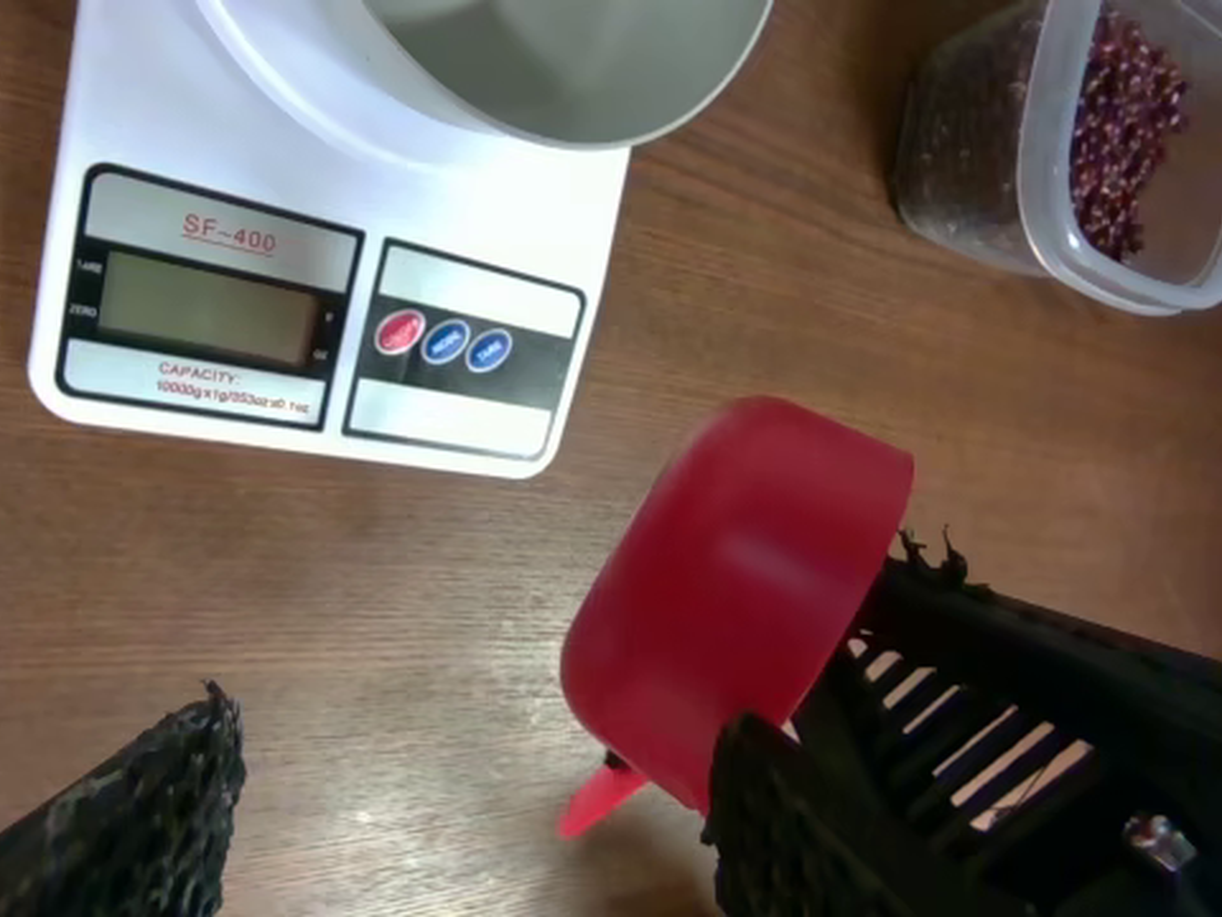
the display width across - 0.019 m
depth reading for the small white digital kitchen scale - 0.219 m
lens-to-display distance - 0.206 m
